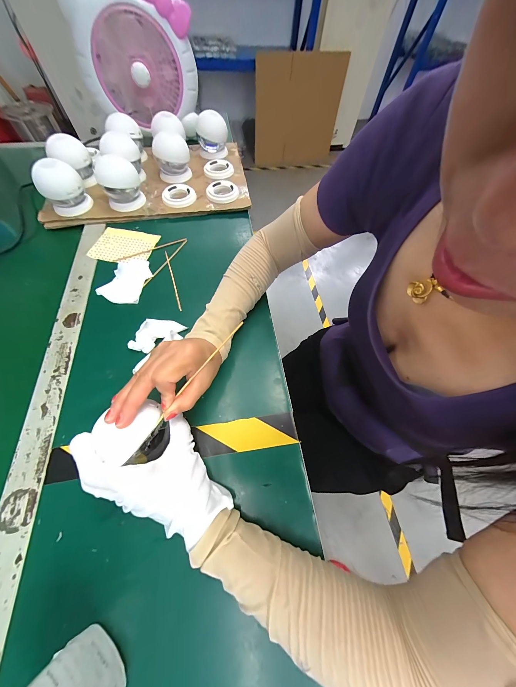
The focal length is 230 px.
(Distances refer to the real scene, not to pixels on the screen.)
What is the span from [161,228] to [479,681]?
0.674 metres

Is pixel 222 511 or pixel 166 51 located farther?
pixel 166 51

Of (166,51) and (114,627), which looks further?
(166,51)

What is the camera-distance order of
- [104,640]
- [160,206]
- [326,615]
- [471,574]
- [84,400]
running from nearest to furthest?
1. [471,574]
2. [326,615]
3. [104,640]
4. [84,400]
5. [160,206]

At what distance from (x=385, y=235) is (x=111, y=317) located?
1.299 feet

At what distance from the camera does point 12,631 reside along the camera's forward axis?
0.212 m

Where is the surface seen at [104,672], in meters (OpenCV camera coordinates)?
(-0.122, 0.261, 0.185)

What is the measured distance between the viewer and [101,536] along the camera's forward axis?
24.5cm

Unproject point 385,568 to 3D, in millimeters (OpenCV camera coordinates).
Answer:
(454, 802, 831)

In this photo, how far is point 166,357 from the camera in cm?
23.1

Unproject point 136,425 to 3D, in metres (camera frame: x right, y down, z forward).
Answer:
(-0.121, 0.082, 0.233)

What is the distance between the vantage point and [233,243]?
57.3cm

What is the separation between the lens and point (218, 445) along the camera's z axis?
291 mm

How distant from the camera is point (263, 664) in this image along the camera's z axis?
0.209 meters

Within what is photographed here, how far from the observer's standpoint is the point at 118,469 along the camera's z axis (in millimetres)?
212

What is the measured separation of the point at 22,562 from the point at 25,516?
0.041 metres

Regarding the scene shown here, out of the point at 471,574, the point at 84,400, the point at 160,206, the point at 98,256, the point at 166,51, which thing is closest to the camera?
the point at 471,574

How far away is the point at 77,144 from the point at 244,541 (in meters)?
0.775

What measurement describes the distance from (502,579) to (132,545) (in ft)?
0.992

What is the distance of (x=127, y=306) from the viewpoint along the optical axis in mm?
388

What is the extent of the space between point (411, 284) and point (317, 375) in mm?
350

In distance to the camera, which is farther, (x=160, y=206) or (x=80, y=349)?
(x=160, y=206)

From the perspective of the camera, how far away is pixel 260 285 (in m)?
0.360
